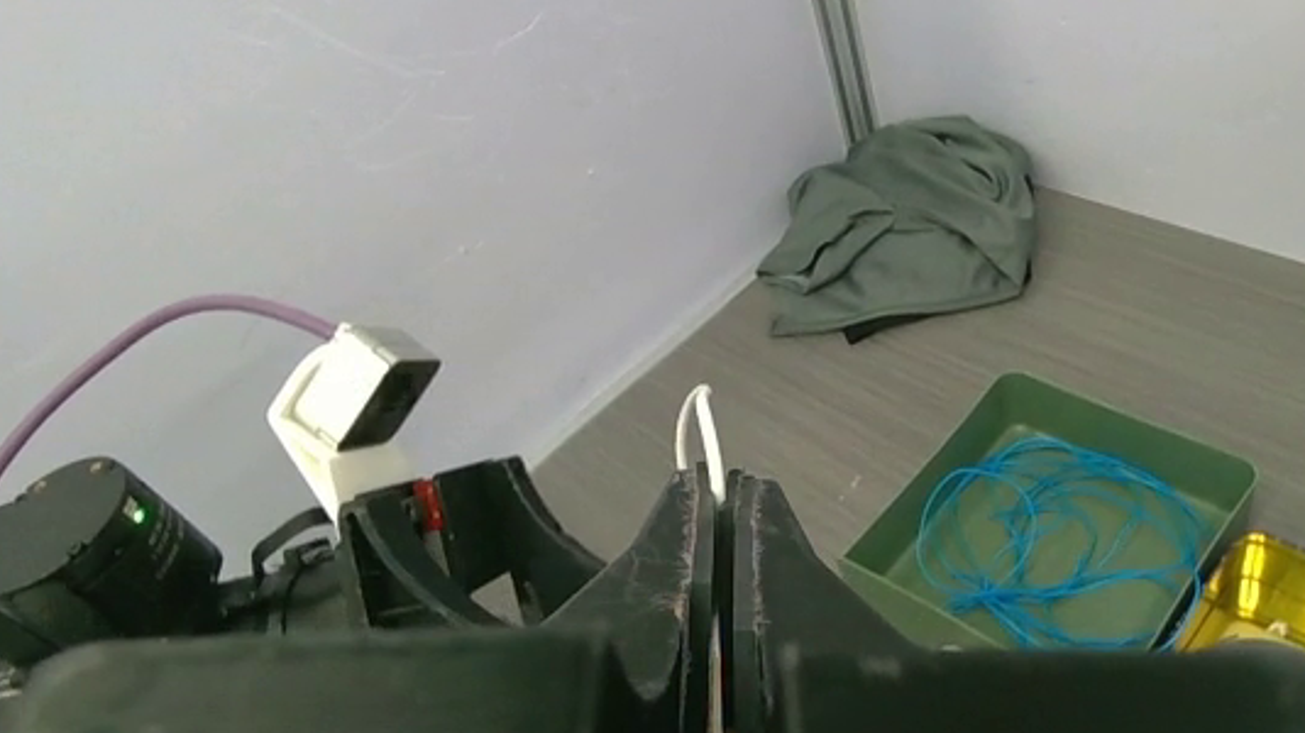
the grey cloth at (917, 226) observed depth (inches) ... 33.1
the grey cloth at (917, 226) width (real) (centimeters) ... 23.1
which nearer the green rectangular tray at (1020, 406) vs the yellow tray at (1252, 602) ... yellow tray
